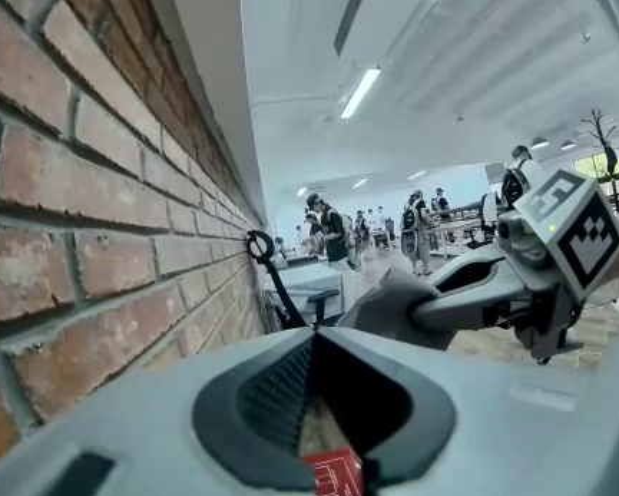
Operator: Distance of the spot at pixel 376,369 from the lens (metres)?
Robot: The spot at pixel 376,369 sits about 0.07 m away.
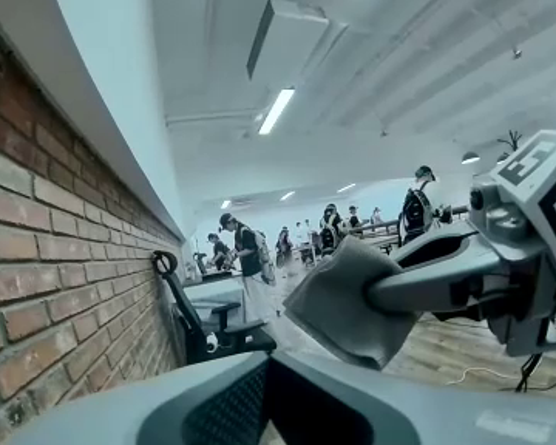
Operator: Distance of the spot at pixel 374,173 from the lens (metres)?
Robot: The spot at pixel 374,173 sits about 4.98 m away.
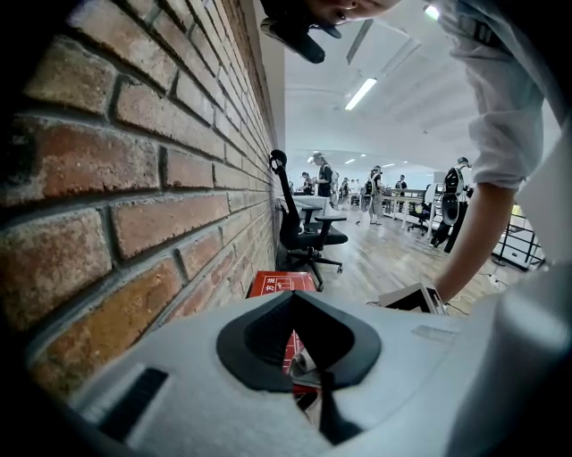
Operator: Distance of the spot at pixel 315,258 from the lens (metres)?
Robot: The spot at pixel 315,258 sits about 1.33 m away.
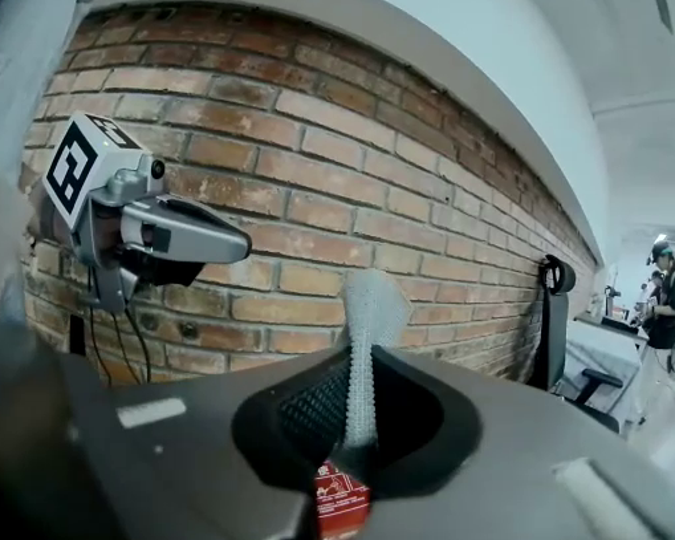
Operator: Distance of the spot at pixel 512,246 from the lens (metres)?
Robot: The spot at pixel 512,246 sits about 0.54 m away.
